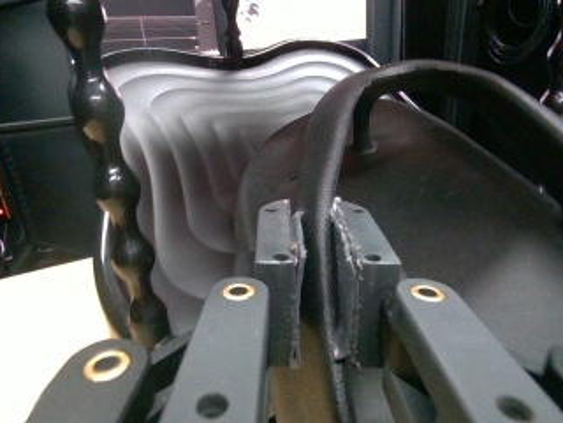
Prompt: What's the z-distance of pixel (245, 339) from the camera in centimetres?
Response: Approximately 6.0 cm.

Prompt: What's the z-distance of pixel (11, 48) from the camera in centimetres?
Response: Approximately 147.3 cm.

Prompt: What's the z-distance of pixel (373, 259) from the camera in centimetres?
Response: Approximately 8.2 cm.

